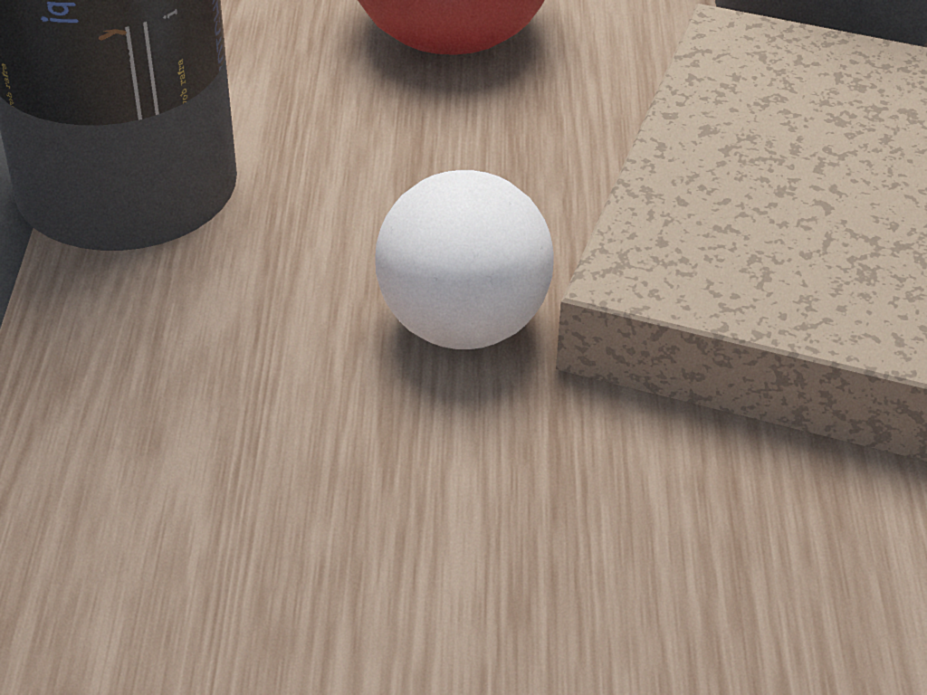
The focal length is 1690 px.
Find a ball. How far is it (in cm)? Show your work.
Location: (464, 259)
Opposite edges: (464, 170), (464, 348)
Size in pixels = 348 − 170 = 178 px
Real size ≈ 4.2 cm
Depth = focal length × real size / size in pixels = 1690 × 4.2 / 178 = 39.9 cm
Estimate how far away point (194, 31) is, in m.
0.41
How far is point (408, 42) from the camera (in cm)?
49.1
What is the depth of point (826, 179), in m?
0.43
